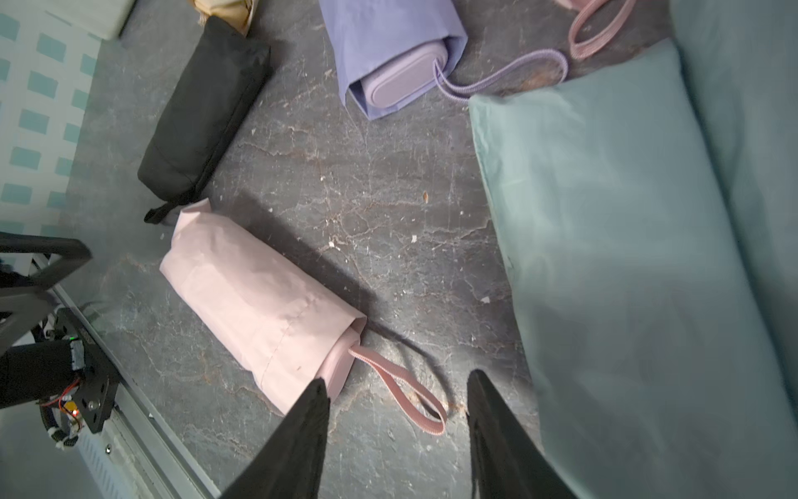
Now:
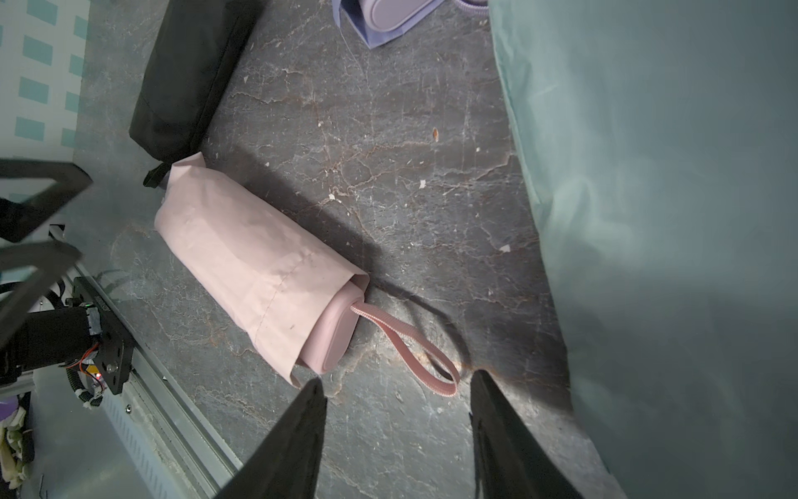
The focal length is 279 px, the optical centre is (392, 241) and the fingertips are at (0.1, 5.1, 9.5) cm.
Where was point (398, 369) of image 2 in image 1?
[390, 408]
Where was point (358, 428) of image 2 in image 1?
[352, 466]
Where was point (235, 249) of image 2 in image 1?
[244, 294]
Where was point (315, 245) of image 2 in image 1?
[319, 291]
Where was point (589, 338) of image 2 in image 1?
[552, 384]
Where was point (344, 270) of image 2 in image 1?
[346, 315]
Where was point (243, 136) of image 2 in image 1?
[248, 182]
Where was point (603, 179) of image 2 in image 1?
[558, 257]
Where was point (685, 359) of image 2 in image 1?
[624, 404]
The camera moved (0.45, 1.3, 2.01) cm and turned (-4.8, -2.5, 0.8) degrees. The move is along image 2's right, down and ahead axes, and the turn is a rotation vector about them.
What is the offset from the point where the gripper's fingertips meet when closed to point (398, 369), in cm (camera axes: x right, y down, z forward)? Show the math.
Match in image 1: (390, 408)
Lens distortion: small
Without the rotation = (390, 408) rotated by (4.8, 2.5, -0.8) degrees = (404, 378)
Disparity in y = 378 − 369 = 9 px, too small to triangulate
Estimated depth ≈ 15.8 cm
Right of the camera ≈ 0.3 cm
Down from the camera ≈ 6.8 cm
From the fingertips = (right, down, depth) − fingertips = (0.3, 6.8, 15.8) − (0.1, 5.1, 9.5) = (0.2, 1.7, 6.3) cm
Would the fingertips close on that exact spot? no
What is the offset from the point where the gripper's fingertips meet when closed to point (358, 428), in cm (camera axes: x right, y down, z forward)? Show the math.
Match in image 1: (352, 466)
Lens distortion: small, but non-square pixels can throw off triangulation
Estimated depth ≈ 17.1 cm
Right of the camera ≈ -2.1 cm
Down from the camera ≈ 10.7 cm
From the fingertips = (right, down, depth) − fingertips = (-2.1, 10.7, 17.1) − (0.1, 5.1, 9.5) = (-2.2, 5.6, 7.6) cm
Would the fingertips close on that exact spot? no
